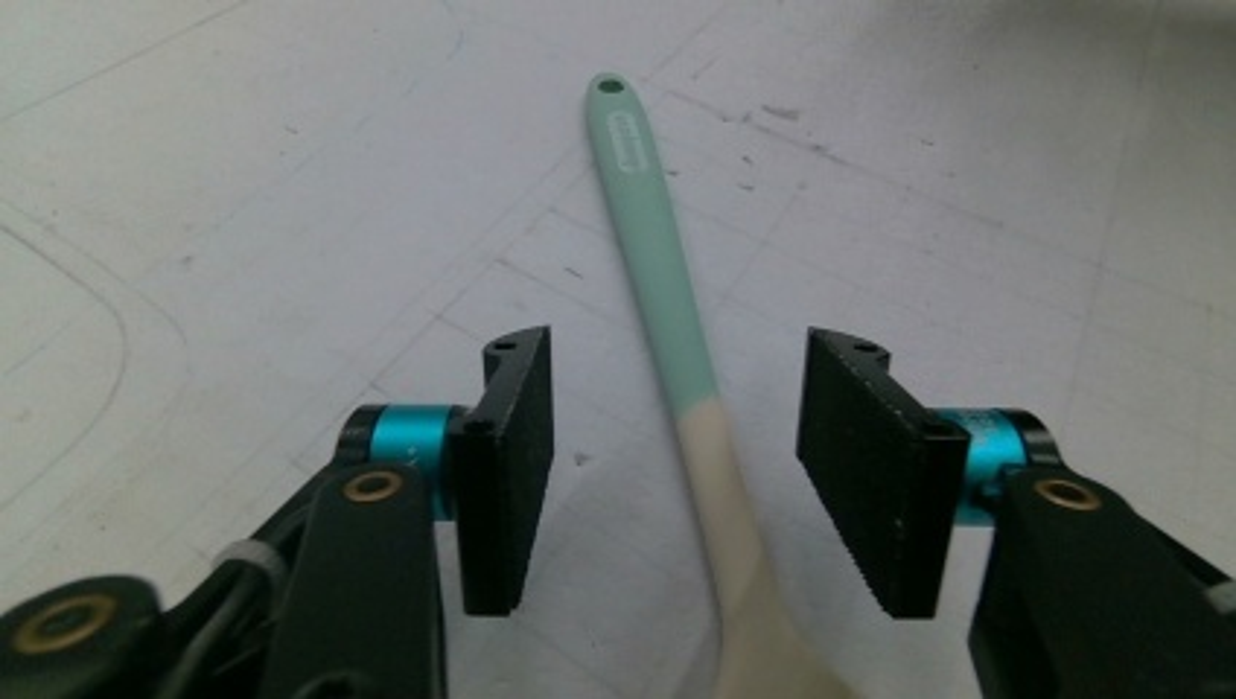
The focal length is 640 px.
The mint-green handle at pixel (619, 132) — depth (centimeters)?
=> 16.1
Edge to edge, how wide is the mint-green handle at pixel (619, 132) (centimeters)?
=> 1.2
